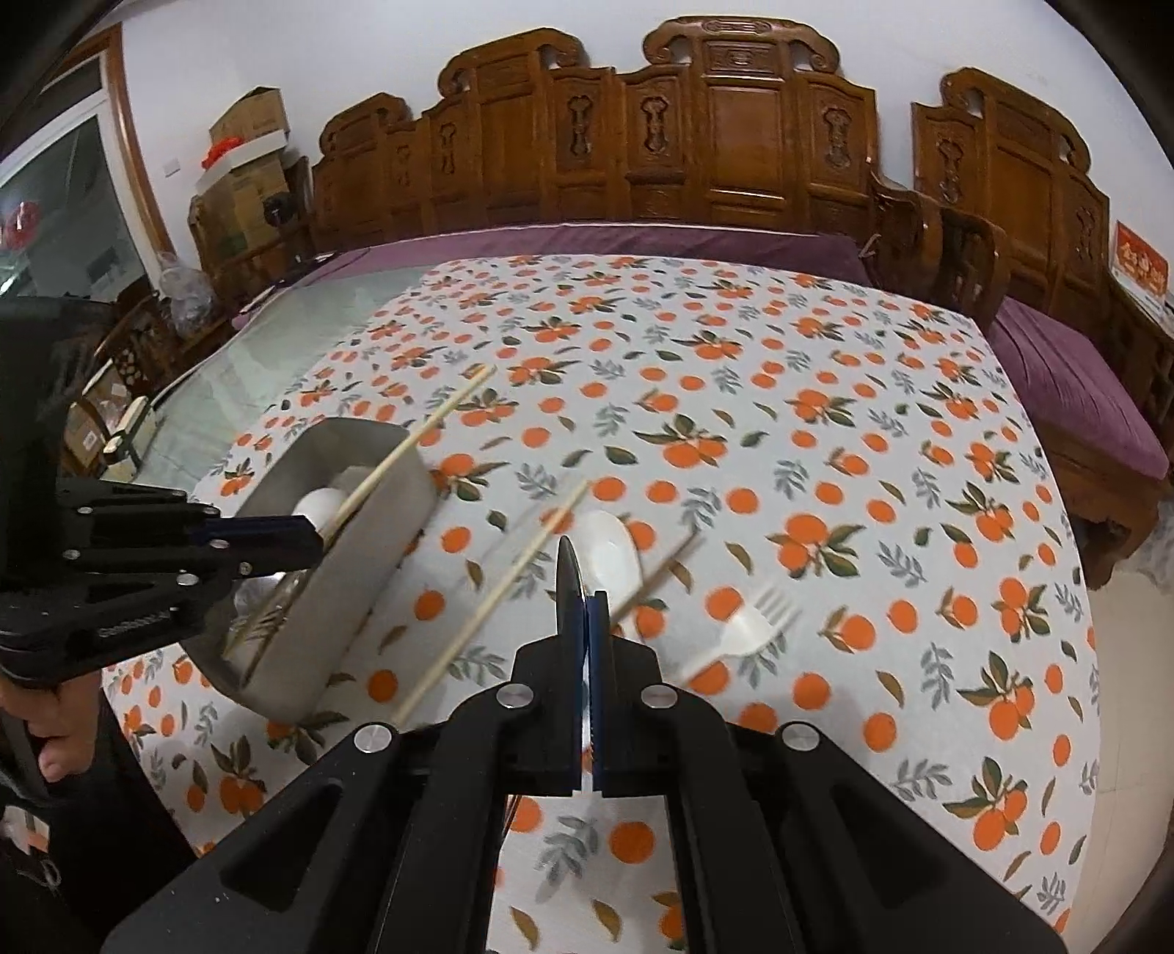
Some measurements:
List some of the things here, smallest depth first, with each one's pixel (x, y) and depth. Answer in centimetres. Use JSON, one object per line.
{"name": "gray metal container", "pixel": [284, 681], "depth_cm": 19.0}
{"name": "white plastic fork", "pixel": [750, 628], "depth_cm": 21.6}
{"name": "wooden chopstick", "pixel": [437, 671], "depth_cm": 22.7}
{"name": "white plastic spoon", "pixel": [605, 550], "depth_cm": 26.0}
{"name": "purple seat cushion", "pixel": [834, 257], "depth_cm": 79.4}
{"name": "wooden sofa", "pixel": [235, 279], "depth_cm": 127.7}

